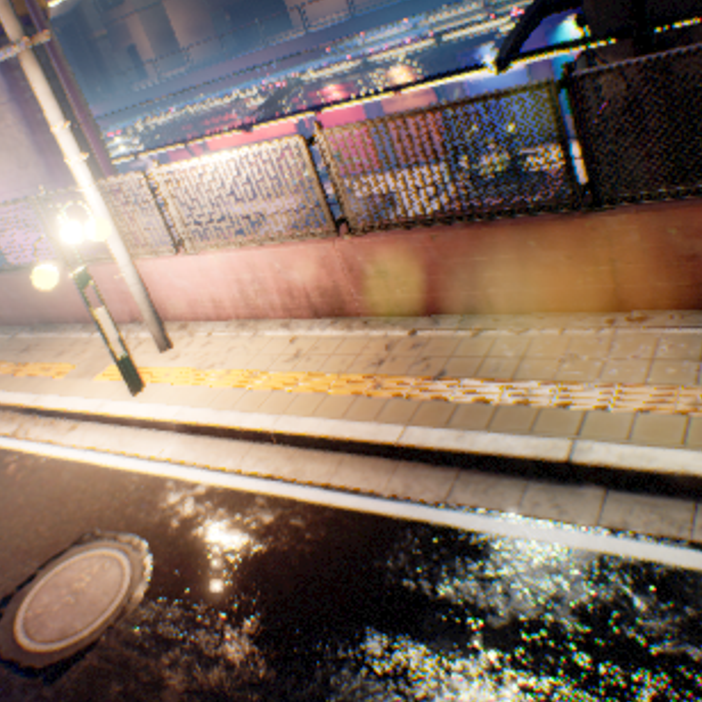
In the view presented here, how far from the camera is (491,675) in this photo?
463 centimetres

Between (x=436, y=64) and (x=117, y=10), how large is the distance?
43.1m

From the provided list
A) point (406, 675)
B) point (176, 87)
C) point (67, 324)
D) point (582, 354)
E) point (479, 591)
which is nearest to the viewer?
point (406, 675)

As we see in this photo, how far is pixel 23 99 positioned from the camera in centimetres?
1153

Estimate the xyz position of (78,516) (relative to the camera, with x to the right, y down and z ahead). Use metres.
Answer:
(-2.74, 1.63, 7.22)

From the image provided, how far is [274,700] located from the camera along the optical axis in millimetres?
4872

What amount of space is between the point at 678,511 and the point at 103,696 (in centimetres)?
409

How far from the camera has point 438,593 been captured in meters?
5.22

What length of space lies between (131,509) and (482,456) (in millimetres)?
3377

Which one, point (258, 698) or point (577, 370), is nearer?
point (258, 698)

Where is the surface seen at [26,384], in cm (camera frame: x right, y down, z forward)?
(-465, 46, 999)

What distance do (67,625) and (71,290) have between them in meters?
6.21

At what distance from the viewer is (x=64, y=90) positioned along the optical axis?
12164mm

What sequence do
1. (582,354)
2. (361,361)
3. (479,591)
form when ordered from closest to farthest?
(479,591) < (582,354) < (361,361)

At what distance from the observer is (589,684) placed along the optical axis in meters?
4.44

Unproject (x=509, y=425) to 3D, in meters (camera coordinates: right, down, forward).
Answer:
(1.21, 0.55, 6.14)

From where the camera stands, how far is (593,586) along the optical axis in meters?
4.95

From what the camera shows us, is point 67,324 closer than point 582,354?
No

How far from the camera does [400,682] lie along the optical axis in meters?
4.75

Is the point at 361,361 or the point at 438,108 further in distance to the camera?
the point at 361,361

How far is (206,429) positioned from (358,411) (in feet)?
5.76

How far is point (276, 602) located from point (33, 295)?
809cm

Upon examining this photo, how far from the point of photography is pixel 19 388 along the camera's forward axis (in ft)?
32.6
